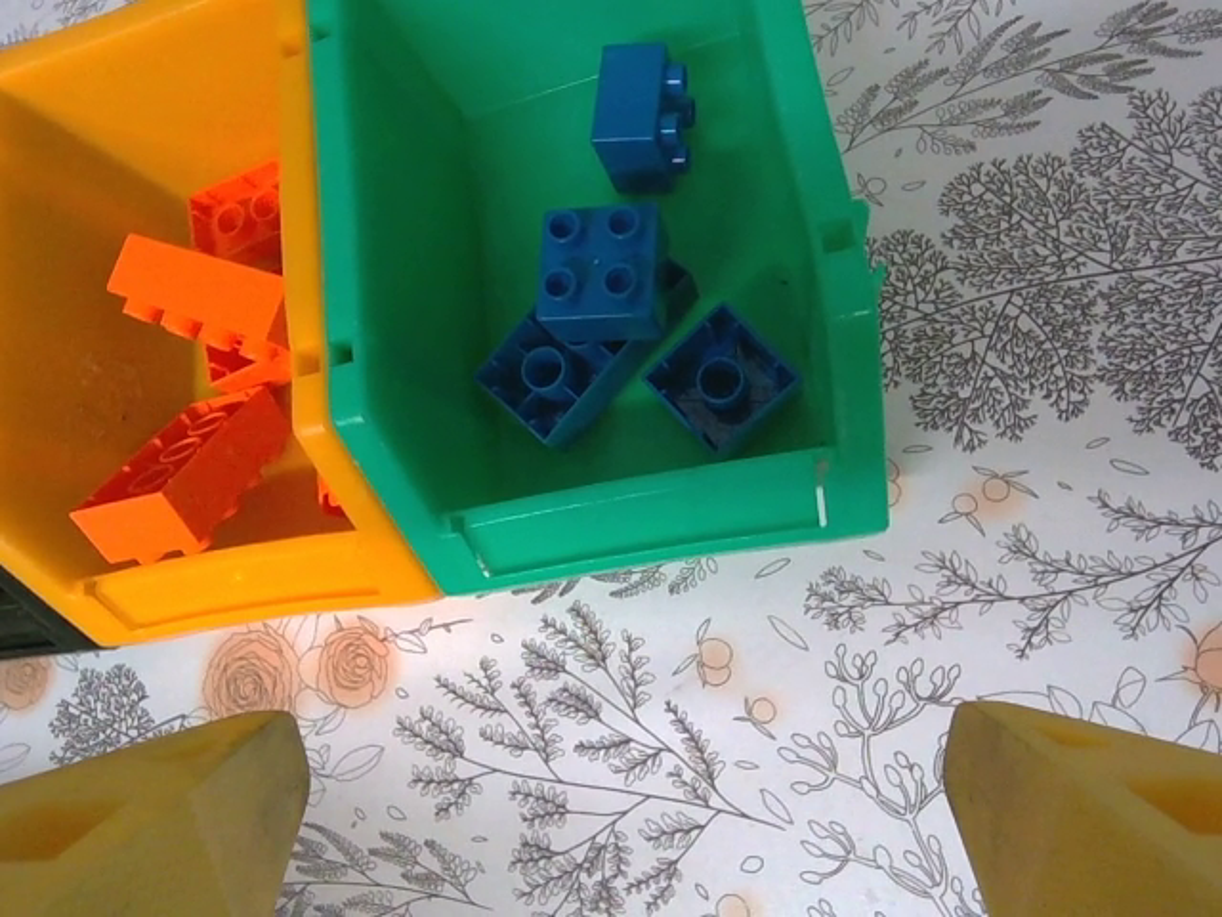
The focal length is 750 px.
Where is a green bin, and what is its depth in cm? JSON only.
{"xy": [451, 104], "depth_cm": 25.0}
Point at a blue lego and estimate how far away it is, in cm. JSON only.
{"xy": [718, 381], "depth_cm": 21.3}
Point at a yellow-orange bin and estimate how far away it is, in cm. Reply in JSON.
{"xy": [138, 106], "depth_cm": 23.5}
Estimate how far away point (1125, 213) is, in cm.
20.6
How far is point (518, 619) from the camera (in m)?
0.235
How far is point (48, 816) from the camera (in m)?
0.070
